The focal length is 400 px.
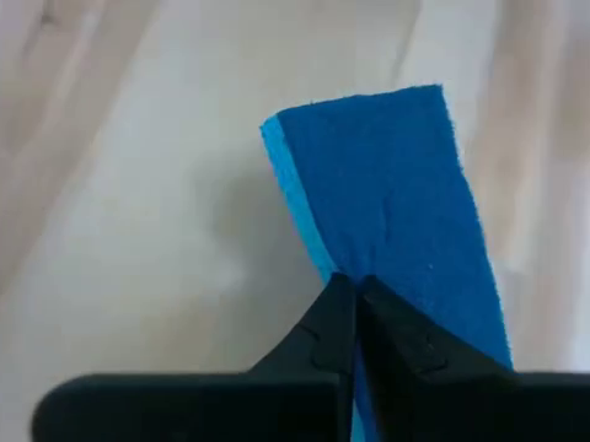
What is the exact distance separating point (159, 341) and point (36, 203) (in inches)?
2.44

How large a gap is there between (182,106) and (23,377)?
10.3cm

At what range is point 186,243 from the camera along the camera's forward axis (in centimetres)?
15.2

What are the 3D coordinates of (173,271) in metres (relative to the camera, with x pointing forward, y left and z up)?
(0.149, 0.044, -0.019)

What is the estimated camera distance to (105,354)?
138 millimetres

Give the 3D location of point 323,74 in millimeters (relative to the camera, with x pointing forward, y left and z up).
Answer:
(162, -12, 59)

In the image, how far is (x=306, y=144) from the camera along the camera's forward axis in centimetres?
10.6

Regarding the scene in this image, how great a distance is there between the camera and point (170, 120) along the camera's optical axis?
14.8cm

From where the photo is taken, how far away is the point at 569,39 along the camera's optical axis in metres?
0.21

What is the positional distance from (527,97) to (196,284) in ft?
0.59

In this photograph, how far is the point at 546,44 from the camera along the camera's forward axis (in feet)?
0.66

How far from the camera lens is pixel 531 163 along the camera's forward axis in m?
0.19

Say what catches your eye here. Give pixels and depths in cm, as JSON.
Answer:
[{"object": "tabletop", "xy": [121, 184], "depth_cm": 14.6}]

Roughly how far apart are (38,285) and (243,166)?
0.08 meters

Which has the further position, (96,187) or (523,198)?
(523,198)

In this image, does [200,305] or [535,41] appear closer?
[200,305]

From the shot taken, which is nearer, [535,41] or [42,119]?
[42,119]

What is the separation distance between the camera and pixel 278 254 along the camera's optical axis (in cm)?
16.2
